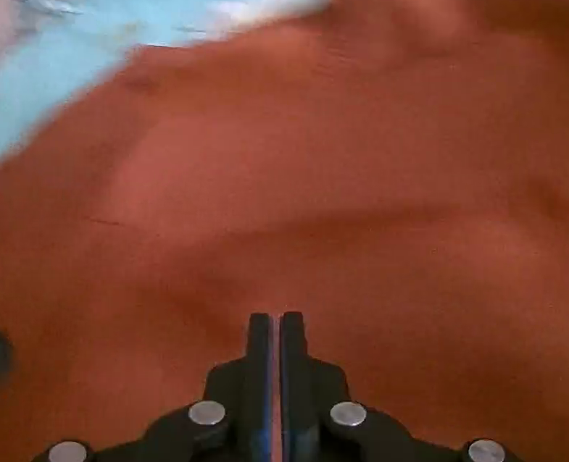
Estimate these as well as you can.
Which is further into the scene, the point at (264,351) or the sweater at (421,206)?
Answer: Looks like the sweater at (421,206).
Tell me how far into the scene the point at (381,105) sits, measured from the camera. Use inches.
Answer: Maybe 7.4 inches.
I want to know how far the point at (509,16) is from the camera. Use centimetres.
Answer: Depth: 15.6 centimetres.
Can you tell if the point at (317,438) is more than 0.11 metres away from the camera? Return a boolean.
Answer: False
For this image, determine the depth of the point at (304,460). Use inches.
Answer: It's about 2.9 inches away.
